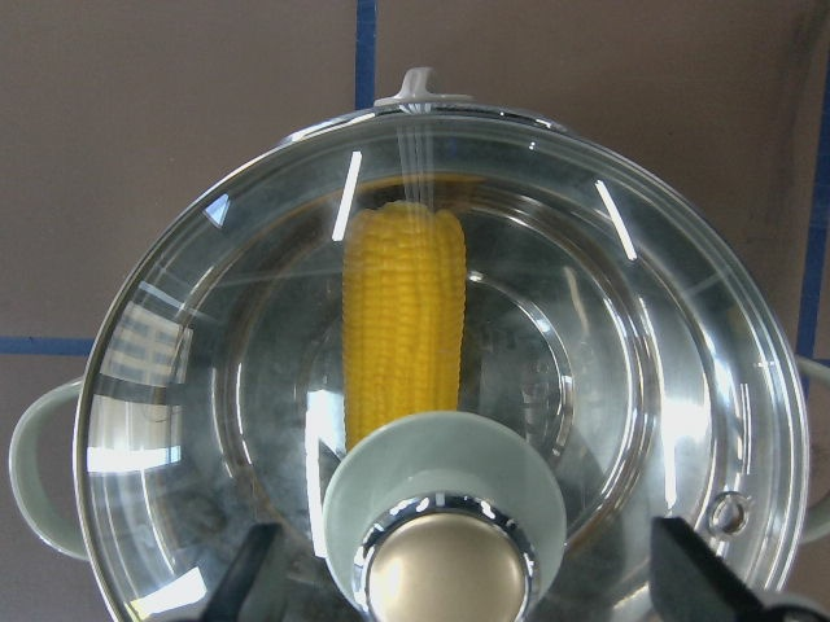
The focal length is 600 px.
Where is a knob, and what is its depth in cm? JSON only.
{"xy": [448, 570], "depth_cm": 14.1}
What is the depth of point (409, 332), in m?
0.23
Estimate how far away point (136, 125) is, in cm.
32.3
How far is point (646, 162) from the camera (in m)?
0.32
